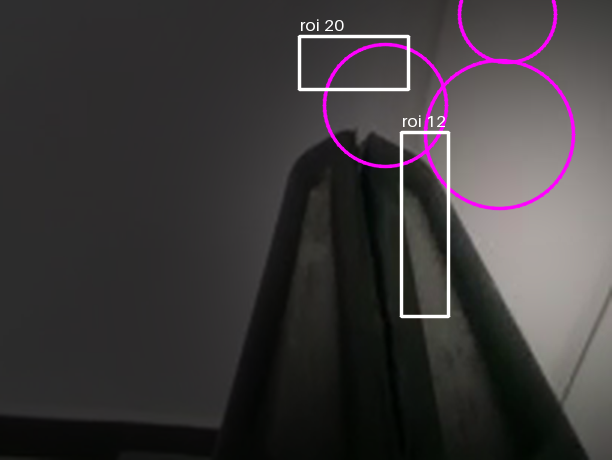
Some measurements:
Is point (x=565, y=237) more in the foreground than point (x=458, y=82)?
Yes
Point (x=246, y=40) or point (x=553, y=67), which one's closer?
Point (x=553, y=67)
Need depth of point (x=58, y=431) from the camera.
Around 78.4cm
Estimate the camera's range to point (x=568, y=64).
Around 33.3cm
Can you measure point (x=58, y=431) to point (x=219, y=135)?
Around 32.4cm
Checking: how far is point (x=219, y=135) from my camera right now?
Around 59.5cm
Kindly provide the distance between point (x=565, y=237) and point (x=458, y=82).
Around 17.2cm
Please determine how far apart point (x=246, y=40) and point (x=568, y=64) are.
Around 25.4cm
